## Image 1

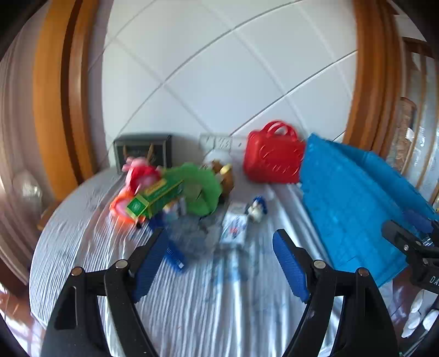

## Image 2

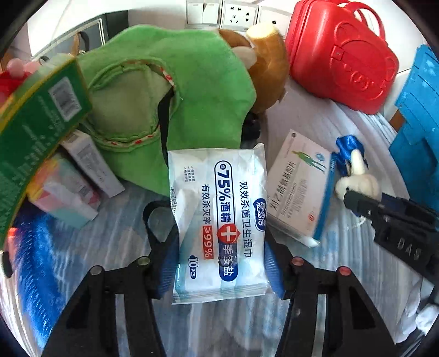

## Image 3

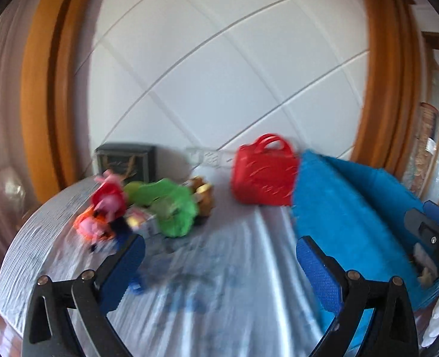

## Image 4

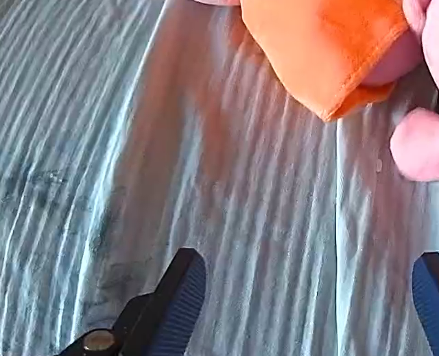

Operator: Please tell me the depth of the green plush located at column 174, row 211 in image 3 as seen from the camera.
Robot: The camera sees the green plush located at column 174, row 211 in image 3 at a depth of 58.5 cm.
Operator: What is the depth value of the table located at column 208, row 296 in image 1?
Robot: Along the camera's viewing axis, the table located at column 208, row 296 in image 1 is 33.9 cm out.
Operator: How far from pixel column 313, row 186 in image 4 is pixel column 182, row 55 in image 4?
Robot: Straight-line distance, pixel column 182, row 55 in image 4 to pixel column 313, row 186 in image 4: 10.9 cm.
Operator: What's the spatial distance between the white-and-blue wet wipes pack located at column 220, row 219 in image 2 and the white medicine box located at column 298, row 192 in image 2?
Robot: The Euclidean distance from the white-and-blue wet wipes pack located at column 220, row 219 in image 2 to the white medicine box located at column 298, row 192 in image 2 measures 8.3 cm.
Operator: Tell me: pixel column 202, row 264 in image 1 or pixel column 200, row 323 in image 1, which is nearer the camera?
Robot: Looking at pixel column 202, row 264 in image 1 and pixel column 200, row 323 in image 1, what sits nearer the lens is pixel column 200, row 323 in image 1.
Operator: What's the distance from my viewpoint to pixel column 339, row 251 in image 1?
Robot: The range from the camera to pixel column 339, row 251 in image 1 is 38.6 cm.
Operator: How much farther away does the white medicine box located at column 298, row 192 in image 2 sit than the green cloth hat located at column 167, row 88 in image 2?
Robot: The depth of the white medicine box located at column 298, row 192 in image 2 exceeds that of the green cloth hat located at column 167, row 88 in image 2 by 2.6 cm.
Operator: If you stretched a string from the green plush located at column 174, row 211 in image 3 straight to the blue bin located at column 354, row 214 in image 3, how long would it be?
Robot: The segment joining the green plush located at column 174, row 211 in image 3 and the blue bin located at column 354, row 214 in image 3 has a length of 50.9 cm.
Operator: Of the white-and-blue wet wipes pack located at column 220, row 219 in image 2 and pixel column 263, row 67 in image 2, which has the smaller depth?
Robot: The white-and-blue wet wipes pack located at column 220, row 219 in image 2 and pixel column 263, row 67 in image 2 differ in depth, and the closer of them is the white-and-blue wet wipes pack located at column 220, row 219 in image 2.
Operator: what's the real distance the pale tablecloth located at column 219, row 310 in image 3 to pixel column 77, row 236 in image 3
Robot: From the pale tablecloth located at column 219, row 310 in image 3 to pixel column 77, row 236 in image 3 it is 50.0 cm.
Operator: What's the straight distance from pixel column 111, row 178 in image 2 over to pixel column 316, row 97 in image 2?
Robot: distance from pixel column 111, row 178 in image 2 to pixel column 316, row 97 in image 2 is roughly 37.4 cm
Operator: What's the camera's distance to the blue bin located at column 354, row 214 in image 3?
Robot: The camera sees the blue bin located at column 354, row 214 in image 3 at a depth of 28.1 cm.
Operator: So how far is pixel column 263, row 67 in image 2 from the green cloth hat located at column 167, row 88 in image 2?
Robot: The straight-line distance between pixel column 263, row 67 in image 2 and the green cloth hat located at column 167, row 88 in image 2 is 9.8 cm.
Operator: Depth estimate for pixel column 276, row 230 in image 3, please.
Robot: From the lens, pixel column 276, row 230 in image 3 is about 63.7 cm away.
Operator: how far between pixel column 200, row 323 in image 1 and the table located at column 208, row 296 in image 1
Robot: The vector from pixel column 200, row 323 in image 1 to the table located at column 208, row 296 in image 1 has a length of 7.4 cm.
